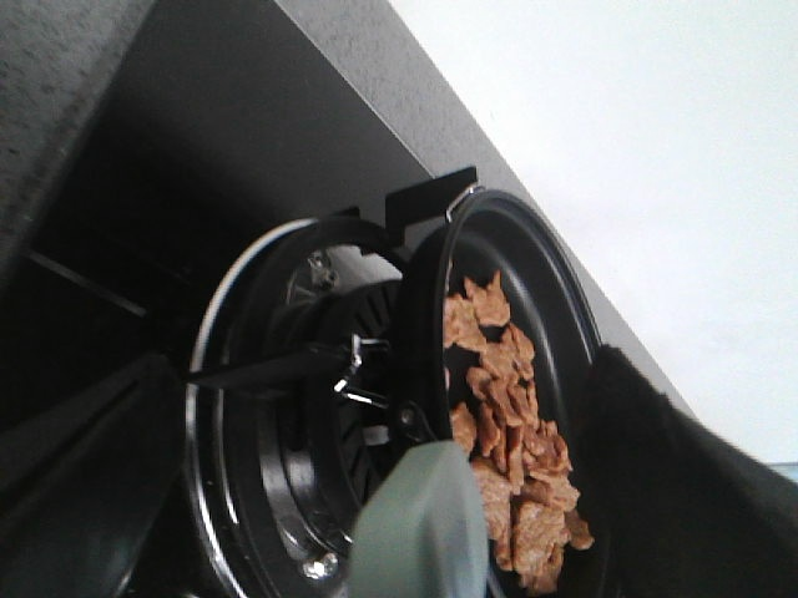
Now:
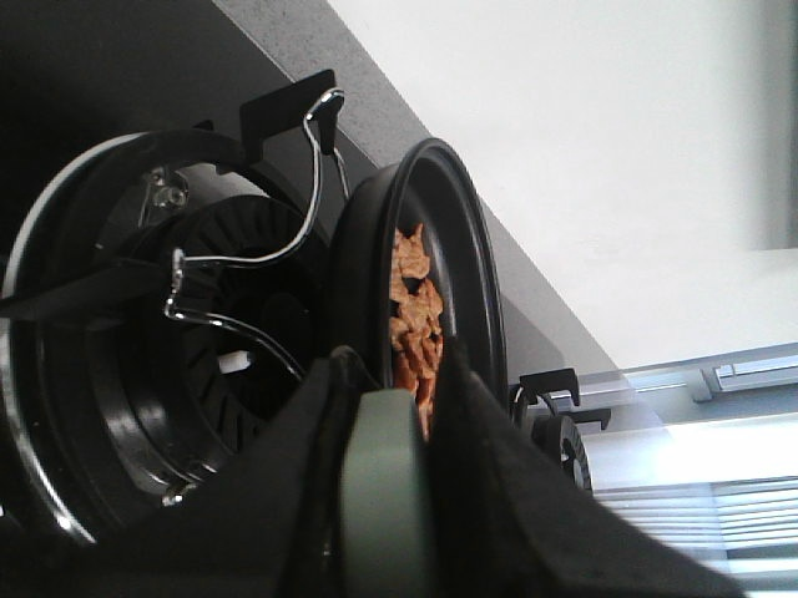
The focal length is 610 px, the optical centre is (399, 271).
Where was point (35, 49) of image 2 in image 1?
[228, 147]
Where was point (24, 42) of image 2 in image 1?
[220, 142]
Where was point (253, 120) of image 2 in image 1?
[397, 208]
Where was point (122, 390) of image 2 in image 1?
[279, 456]
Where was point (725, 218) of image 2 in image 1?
out of view
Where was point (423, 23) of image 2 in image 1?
[547, 114]
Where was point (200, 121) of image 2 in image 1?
[349, 207]
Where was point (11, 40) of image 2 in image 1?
[211, 140]
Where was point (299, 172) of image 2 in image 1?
hidden
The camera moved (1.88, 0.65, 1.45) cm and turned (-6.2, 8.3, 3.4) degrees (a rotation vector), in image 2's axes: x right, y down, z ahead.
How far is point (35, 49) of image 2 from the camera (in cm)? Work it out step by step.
Match in image 1: (228, 147)
Lens distortion: small
Corrected for the turn = (228, 147) rotated by (6.2, -8.3, -3.4) degrees = (111, 81)
Parallax in x = 111 - 35 = 76 px
Pixels from centre = 111 - 399 = -288 px
Depth = (focal length * move right - pixels from centre * move ahead) / parallax = (610 * 1.88 - (-288) * 1.45) / 76 = (1146.8 - (-417.6)) / 76 = 1564.4 / 76 = 20.6 cm
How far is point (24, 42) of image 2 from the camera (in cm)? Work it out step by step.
Match in image 1: (220, 142)
Lens distortion: small
Corrected for the turn = (220, 142) rotated by (6.2, -8.3, -3.4) degrees = (102, 76)
Parallax in x = 102 - 24 = 78 px
Pixels from centre = 102 - 399 = -297 px
Depth = (focal length * move right - pixels from centre * move ahead) / parallax = (610 * 1.88 - (-297) * 1.45) / 78 = (1146.8 - (-430.65)) / 78 = 1577.45 / 78 = 20.2 cm
